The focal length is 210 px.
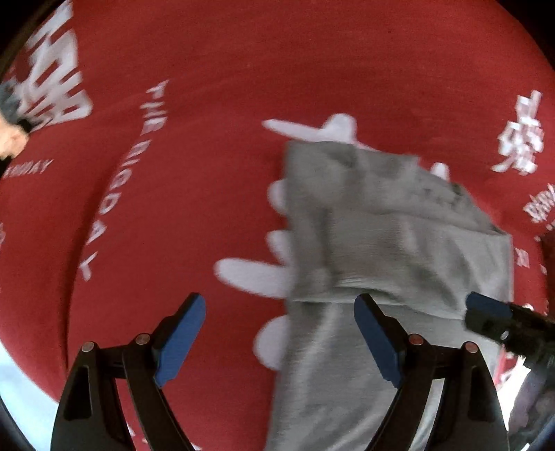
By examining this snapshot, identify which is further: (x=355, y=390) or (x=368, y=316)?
(x=355, y=390)

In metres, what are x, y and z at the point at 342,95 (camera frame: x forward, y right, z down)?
(0.191, 0.070, -0.154)

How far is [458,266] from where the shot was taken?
0.579 feet

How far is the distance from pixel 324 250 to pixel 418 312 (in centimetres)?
10.7

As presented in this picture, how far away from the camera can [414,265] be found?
164 mm

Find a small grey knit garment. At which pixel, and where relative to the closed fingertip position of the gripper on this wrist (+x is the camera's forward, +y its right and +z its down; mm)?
(382, 226), offset (43, 91, -44)

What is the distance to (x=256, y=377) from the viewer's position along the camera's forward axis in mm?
146

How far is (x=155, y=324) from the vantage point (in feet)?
0.501

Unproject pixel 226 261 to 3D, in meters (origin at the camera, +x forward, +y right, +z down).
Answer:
(0.177, -0.045, 0.022)

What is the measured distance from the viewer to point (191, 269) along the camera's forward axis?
0.173 m

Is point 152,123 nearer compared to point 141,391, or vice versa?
point 141,391

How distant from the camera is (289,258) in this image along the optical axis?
18.3 centimetres

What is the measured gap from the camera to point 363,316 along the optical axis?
0.311 feet

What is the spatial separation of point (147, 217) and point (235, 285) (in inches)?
4.55

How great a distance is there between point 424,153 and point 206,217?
0.960 ft

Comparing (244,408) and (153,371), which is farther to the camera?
(244,408)

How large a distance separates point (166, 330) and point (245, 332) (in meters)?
0.094

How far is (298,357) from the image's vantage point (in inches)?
6.09
